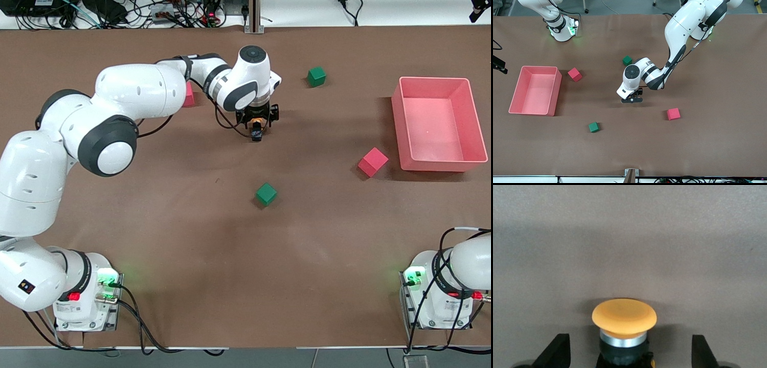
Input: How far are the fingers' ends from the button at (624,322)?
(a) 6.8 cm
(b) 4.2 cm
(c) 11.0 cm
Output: (b)
